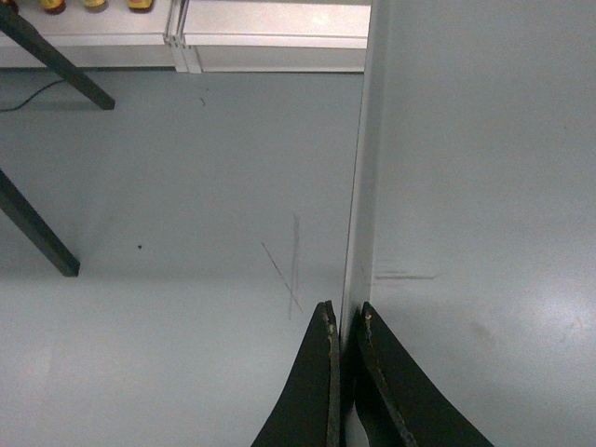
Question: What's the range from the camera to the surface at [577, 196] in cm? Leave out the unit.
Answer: 12.3

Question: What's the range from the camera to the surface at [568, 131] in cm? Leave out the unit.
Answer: 13.1

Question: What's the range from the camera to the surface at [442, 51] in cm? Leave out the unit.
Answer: 13.9

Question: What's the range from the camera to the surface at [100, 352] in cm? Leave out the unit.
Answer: 89.8

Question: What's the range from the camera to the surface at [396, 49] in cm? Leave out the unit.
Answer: 14.0

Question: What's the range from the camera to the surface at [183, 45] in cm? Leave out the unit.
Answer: 112.2

